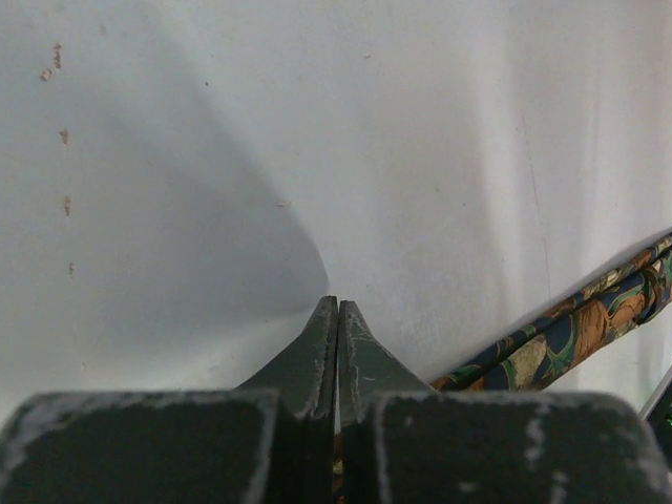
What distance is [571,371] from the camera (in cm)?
30.2

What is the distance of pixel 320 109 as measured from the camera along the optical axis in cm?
13.7

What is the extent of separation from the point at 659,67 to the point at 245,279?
31.8 cm

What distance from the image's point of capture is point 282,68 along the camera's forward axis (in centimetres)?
12.6

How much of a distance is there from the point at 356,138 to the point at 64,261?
0.09 metres

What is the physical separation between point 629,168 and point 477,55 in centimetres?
18.8

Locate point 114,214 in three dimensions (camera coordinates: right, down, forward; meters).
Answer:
(-0.052, -0.009, 0.107)

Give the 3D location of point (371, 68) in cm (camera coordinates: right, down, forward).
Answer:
(1.1, -5.9, 14.5)

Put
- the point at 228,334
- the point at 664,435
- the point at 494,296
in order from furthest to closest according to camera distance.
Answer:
the point at 664,435, the point at 494,296, the point at 228,334

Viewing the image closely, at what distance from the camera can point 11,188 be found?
0.308 ft

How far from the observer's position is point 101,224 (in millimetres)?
106

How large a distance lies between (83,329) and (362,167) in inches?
3.72

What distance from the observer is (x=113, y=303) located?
0.367 feet

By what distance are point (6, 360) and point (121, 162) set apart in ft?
0.17

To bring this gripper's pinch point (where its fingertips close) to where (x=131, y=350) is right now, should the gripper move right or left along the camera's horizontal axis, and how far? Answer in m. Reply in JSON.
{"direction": "left", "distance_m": 0.053}

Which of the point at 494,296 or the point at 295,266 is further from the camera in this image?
the point at 494,296

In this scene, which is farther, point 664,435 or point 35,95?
point 664,435

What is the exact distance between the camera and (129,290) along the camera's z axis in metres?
0.11

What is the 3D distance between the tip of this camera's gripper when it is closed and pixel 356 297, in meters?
0.02

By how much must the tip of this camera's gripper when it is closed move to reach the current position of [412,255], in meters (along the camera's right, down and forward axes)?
(0.030, -0.017, 0.028)

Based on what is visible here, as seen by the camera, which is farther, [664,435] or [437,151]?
[664,435]

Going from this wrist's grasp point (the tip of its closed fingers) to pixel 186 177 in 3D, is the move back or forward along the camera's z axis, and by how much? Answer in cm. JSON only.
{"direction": "back", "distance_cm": 3.3}

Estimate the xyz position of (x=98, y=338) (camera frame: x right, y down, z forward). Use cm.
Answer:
(-5.8, 2.1, 11.1)

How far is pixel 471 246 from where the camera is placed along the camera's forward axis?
20.2 cm

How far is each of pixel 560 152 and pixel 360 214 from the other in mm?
140

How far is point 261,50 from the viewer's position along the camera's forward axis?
0.12 meters

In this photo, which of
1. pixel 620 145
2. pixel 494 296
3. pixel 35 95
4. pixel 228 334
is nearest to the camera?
pixel 35 95
